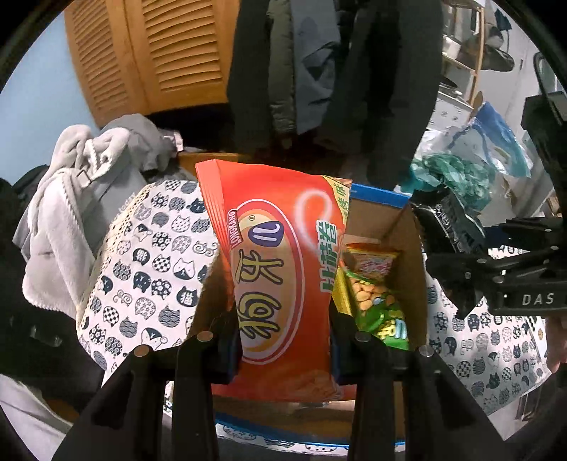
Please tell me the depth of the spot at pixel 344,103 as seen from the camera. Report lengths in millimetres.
470 mm.
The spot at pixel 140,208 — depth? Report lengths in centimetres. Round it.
38 cm.
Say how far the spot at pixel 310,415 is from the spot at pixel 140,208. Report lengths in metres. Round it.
0.48 m.
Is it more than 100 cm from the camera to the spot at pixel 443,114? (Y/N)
N.
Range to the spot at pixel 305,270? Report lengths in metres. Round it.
0.09 m.
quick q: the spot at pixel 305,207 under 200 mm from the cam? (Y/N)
Y.
